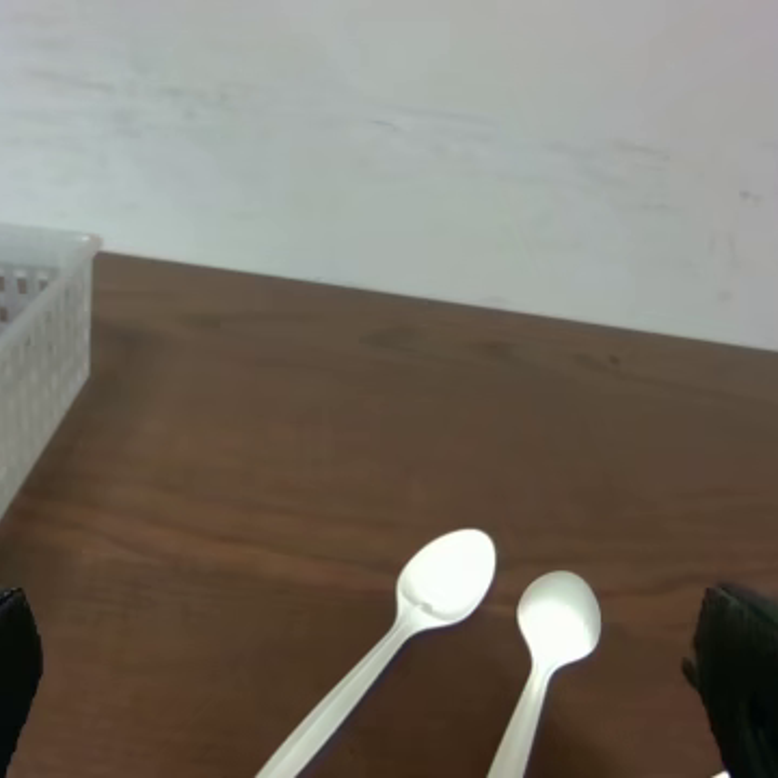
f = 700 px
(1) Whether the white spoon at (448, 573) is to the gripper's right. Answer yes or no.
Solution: Yes
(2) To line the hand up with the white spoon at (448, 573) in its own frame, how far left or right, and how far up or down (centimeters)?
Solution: You'd move 4.3 cm right and 14.1 cm down.
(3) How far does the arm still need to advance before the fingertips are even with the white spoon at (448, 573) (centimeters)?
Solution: About 18.6 cm, forward only.
